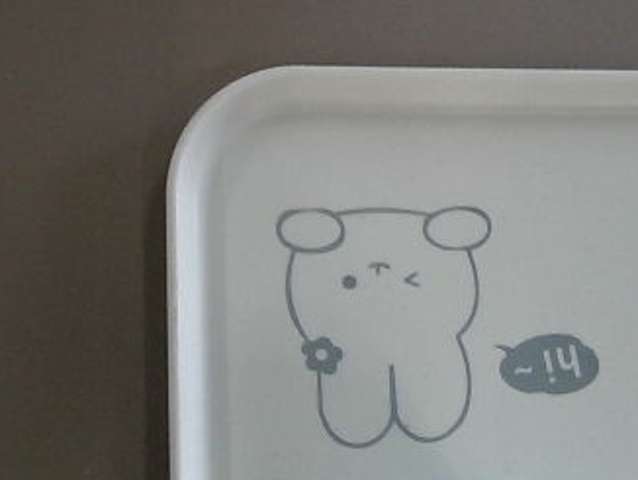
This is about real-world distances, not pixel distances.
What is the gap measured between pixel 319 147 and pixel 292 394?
67 millimetres

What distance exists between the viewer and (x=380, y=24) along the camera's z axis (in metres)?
0.26

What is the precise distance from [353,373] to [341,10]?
0.10 m

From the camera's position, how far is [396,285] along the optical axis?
248 mm

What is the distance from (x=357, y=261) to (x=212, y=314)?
1.64 inches

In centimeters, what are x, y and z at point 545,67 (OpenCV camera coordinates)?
(6.6, -5.1, 26.7)

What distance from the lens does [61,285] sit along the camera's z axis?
0.24 metres

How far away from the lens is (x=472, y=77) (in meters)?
0.26

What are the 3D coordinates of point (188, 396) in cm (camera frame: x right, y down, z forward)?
(-3.3, 4.0, 23.0)

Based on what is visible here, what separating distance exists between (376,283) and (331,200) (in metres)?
0.03

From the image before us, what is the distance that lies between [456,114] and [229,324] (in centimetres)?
8.7

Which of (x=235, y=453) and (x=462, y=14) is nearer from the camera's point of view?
(x=235, y=453)

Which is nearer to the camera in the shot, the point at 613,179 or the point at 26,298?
the point at 26,298

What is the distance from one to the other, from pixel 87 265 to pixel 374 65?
97 millimetres

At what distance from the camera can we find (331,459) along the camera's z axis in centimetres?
23.8

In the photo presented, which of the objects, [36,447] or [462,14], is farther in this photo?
[462,14]

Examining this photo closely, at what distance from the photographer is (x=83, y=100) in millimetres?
244

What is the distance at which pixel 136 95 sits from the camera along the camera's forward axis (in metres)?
0.25

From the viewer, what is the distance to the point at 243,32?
0.25 metres

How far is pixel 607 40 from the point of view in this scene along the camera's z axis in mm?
271

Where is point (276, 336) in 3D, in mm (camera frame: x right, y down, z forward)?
(-11, 25, 241)
